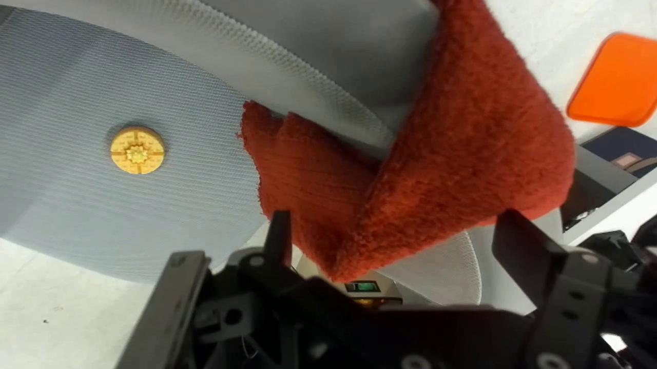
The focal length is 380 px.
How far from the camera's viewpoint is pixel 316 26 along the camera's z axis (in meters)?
0.134

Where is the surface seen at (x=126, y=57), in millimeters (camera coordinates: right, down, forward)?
(-273, -173, 510)

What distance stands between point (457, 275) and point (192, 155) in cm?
47.7

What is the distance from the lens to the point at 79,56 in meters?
0.495

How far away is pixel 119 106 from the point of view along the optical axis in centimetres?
54.3

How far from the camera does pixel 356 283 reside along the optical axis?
126.6 cm

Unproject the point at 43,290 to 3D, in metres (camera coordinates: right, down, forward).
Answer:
(-0.940, 0.353, 1.248)

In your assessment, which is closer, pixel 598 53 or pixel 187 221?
pixel 187 221

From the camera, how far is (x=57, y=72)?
0.499 m

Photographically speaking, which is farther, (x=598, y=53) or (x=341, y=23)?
(x=598, y=53)

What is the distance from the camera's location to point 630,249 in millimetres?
606

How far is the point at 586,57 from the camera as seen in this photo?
1.190 meters

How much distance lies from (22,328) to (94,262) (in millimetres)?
960

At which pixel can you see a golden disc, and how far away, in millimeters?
(137, 150), 573 millimeters

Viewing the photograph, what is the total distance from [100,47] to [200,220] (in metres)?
0.317

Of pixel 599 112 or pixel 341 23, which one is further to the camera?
pixel 599 112

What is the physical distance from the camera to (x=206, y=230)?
69.6cm

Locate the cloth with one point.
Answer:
(462, 139)

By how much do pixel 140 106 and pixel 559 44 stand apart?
1.183 m
